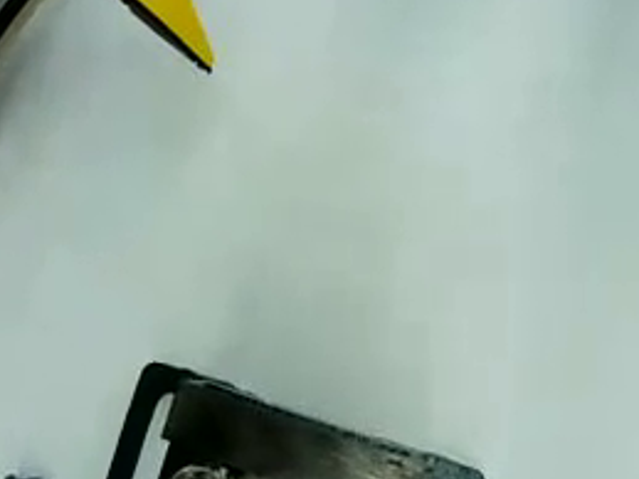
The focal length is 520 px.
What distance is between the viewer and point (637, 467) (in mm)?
167

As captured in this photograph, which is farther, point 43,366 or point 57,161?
point 57,161

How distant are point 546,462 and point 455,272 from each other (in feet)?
0.271

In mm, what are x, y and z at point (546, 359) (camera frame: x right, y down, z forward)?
(88, 45, 186)

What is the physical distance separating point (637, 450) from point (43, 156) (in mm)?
302

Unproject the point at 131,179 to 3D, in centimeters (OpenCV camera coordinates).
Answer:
(-8.4, -2.9, 22.6)

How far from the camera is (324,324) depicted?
19.6 cm

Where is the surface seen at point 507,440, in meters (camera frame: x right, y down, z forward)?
(0.070, 0.074, 0.176)

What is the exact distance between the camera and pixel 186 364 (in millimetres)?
193

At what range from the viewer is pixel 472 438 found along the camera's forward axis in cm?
17.7

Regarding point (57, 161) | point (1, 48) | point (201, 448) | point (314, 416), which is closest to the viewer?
point (201, 448)

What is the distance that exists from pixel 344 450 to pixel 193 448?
0.044 metres

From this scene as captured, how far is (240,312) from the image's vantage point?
0.200 meters

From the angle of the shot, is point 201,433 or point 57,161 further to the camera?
point 57,161

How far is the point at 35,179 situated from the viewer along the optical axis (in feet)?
0.759

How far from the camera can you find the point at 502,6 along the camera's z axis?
25.5 cm

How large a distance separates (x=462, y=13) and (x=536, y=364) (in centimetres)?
18.2

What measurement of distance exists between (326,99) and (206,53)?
0.210 ft

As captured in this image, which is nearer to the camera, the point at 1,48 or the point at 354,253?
the point at 354,253

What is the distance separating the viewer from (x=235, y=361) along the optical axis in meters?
0.193

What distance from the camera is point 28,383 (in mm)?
194

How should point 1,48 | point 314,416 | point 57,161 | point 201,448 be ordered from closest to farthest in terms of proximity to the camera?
point 201,448 < point 314,416 < point 57,161 < point 1,48
